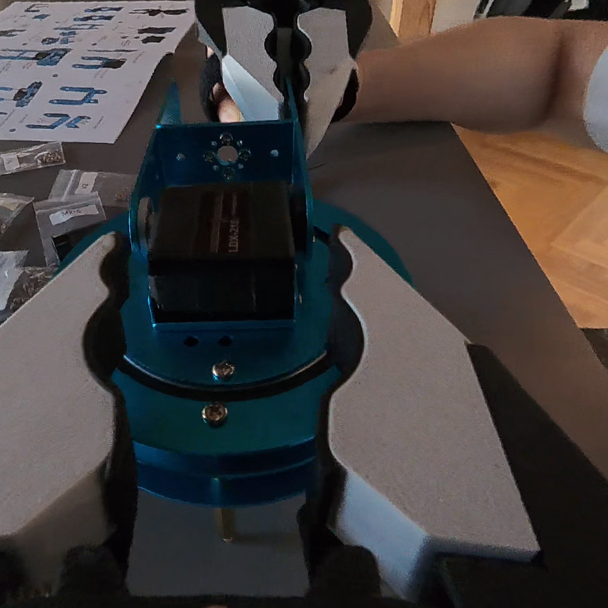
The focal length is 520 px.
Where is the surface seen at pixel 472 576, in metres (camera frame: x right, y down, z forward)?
(0.018, 0.031, 0.064)

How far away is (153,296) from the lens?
0.450ft

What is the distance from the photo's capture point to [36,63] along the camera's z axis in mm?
469

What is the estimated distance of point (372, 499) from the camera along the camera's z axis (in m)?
0.07

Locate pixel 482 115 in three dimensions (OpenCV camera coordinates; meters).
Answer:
(0.133, -0.148, 0.416)

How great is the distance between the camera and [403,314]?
0.340ft

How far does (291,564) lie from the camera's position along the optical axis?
0.594 ft

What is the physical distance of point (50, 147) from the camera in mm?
376

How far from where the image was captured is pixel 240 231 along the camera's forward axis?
5.62 inches

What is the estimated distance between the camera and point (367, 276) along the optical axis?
0.372 feet

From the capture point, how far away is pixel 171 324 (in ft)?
0.47

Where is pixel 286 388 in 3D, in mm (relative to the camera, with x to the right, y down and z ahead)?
(-6, 21, 137)
